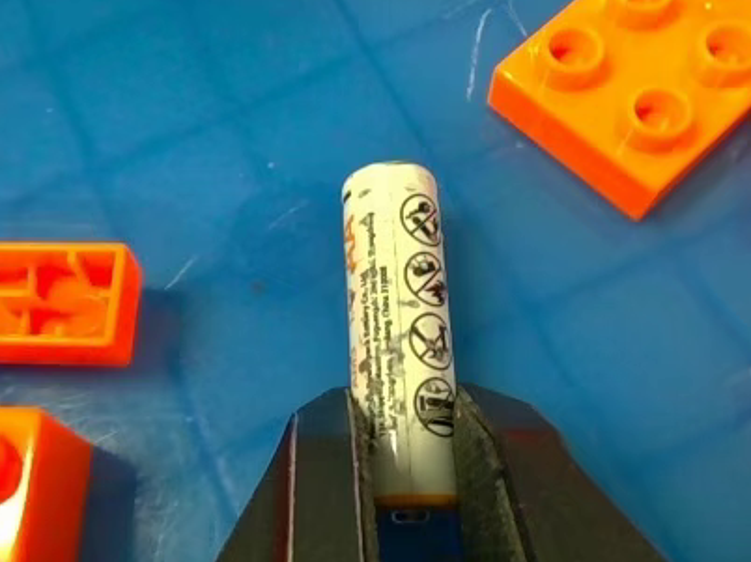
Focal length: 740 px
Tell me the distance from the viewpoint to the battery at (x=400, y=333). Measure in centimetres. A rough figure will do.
Looks like 10 cm.
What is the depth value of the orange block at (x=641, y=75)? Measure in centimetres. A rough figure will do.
Maybe 12 cm.
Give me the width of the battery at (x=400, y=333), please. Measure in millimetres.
14 mm wide.
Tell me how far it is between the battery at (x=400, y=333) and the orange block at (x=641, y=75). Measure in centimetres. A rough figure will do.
Looks like 6 cm.
